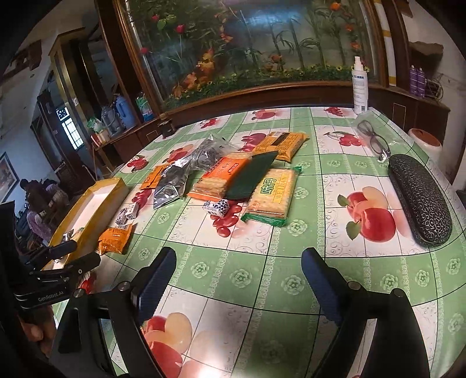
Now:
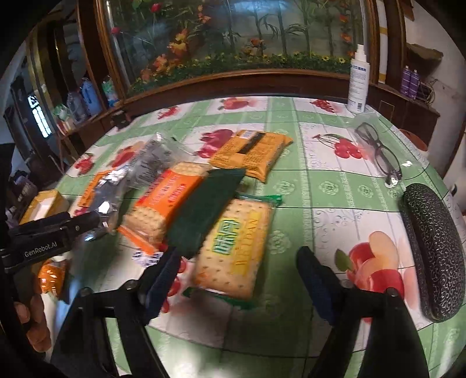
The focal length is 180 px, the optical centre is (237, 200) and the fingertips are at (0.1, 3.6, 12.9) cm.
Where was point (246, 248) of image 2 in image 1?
[280, 190]
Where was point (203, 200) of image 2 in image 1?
[251, 169]
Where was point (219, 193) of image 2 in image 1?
[261, 166]
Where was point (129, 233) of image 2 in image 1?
[198, 194]
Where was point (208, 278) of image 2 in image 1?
[258, 205]
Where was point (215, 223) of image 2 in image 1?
[261, 180]
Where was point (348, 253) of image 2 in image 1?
[347, 196]
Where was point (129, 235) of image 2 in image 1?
[198, 195]
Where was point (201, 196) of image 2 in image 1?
[250, 168]
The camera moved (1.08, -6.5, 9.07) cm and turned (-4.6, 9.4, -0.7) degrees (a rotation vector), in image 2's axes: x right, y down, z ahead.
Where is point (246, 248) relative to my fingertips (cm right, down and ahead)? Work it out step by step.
Match in image 1: (280, 190)
Lens distortion: small
With the camera's turn undone = (280, 190) rotated by (4.6, -9.4, 0.7) degrees = (250, 176)
Shift in y = 176 - 248 = -72 px
Pixels from centre = 176 - 200 = -24 px
Depth = (focal length · move down - pixels from centre · move ahead) / shift = (180 · (-6.5) - (-24) · 9.07) / (-72) = (-1170 - (-217.68)) / (-72) = -952.32 / (-72) = 13.2 cm
Right of the camera ≈ 0.6 cm
Down from the camera ≈ 3.7 cm
From the fingertips = (right, down, depth) - fingertips = (0.6, 3.7, 13.2) - (0.1, 3.6, 12.9) = (0.5, 0.1, 0.3) cm
If I closed now, would that point be between the fingertips? yes
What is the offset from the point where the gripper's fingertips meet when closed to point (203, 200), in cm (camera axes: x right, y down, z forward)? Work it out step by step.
Match in image 1: (251, 169)
Lens distortion: small
With the camera's turn undone = (251, 169) rotated by (4.6, -9.4, 0.7) degrees = (222, 154)
Shift in y = 154 - 200 = -46 px
Pixels from centre = 154 - 200 = -46 px
Depth = (focal length · move down - pixels from centre · move ahead) / shift = (180 · (-6.5) - (-46) · 9.07) / (-46) = (-1170 - (-417.22)) / (-46) = -752.78 / (-46) = 16.4 cm
Right of the camera = (x - centre x) · depth / focal length = (203 - 237) · 16.4 / 180 = -3.1 cm
Down from the camera = (y - centre y) · depth / focal length = (200 - 200) · 16.4 / 180 = 0.0 cm
From the fingertips = (right, down, depth) - fingertips = (-3.1, 0.0, 16.4) - (0.1, 3.6, 12.9) = (-3.2, -3.6, 3.5) cm
If I closed now, would that point be between the fingertips? no
